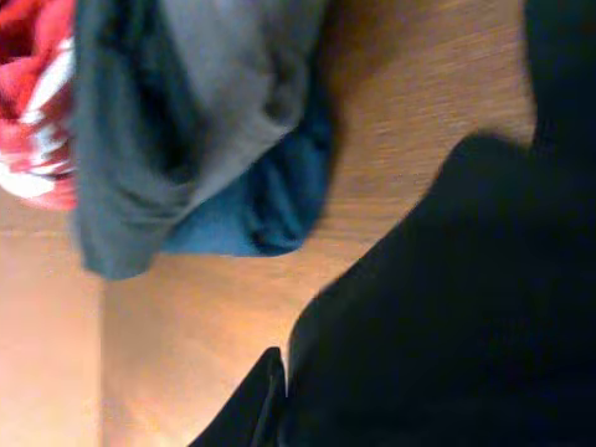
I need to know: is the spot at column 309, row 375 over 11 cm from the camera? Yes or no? No.
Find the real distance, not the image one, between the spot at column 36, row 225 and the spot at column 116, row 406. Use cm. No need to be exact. Around 24 cm.
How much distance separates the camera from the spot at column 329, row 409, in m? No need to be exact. Somewhere near 0.06 m.
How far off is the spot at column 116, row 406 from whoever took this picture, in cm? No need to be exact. It's 51 cm away.
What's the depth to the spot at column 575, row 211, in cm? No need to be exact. About 13 cm from the camera.
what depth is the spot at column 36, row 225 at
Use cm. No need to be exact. 51 cm, roughly.
